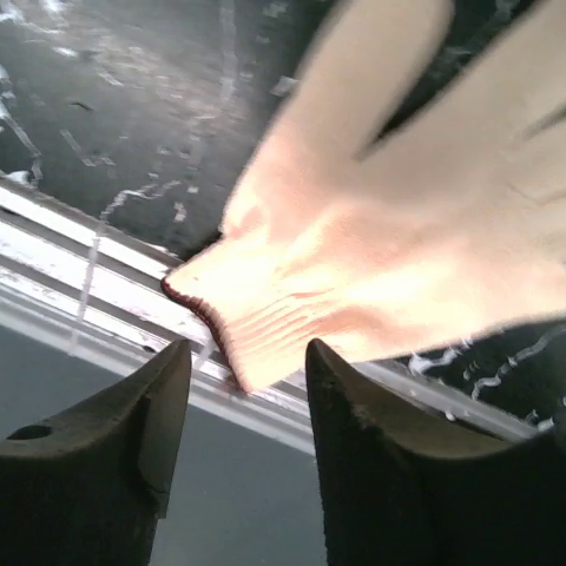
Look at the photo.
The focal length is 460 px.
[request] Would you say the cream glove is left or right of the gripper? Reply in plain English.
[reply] Right, I think.
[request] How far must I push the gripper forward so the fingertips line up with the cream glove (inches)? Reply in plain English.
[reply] About 1.9 inches along the axis.
